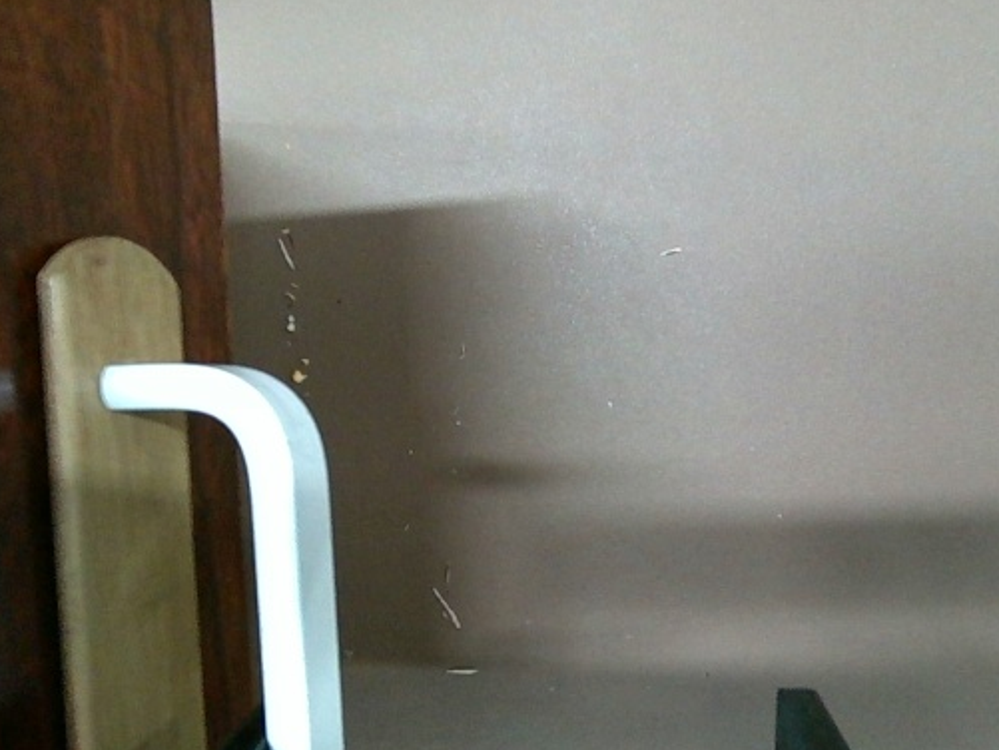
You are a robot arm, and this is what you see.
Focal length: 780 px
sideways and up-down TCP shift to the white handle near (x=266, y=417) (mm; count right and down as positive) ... -42, -65
